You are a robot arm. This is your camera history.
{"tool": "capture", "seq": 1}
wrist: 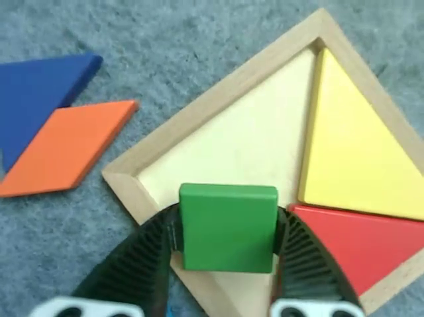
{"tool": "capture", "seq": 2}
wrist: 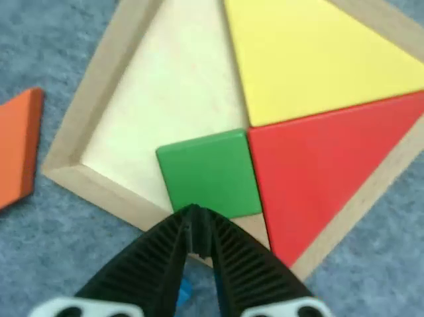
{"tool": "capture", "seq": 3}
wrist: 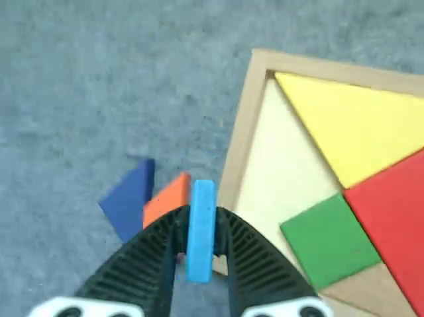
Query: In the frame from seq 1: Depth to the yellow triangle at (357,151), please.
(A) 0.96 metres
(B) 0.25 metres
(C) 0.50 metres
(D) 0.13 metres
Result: D
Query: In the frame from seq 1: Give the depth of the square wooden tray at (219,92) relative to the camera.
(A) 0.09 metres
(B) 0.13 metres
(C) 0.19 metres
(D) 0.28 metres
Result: B
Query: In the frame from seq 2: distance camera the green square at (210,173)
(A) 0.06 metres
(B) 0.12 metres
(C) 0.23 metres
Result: B
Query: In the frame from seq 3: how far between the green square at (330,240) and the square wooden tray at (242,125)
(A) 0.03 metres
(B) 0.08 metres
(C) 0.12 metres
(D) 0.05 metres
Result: B
